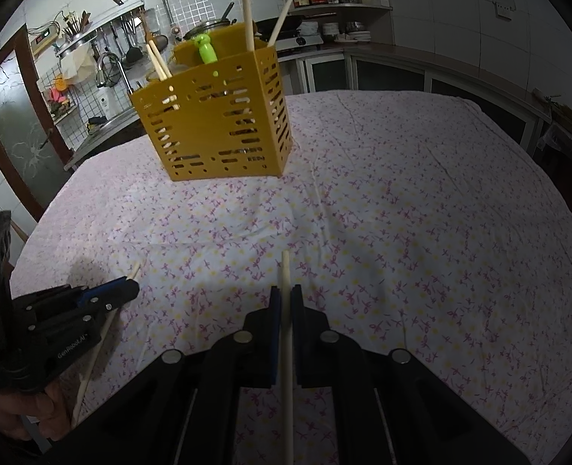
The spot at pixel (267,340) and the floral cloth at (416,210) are 16.1 centimetres apart.
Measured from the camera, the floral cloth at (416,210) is 17.4 centimetres away.
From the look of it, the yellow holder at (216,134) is 21.2 centimetres from the camera.
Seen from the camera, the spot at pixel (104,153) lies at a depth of 45.9 centimetres.
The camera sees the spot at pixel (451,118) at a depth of 27.7 centimetres.
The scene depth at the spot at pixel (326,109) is 33.2 centimetres.
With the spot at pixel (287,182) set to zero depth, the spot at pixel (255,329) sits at -13.8 centimetres.
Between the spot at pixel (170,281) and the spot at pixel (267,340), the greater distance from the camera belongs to the spot at pixel (170,281).
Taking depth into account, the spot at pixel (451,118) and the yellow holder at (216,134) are 36.3 centimetres apart.
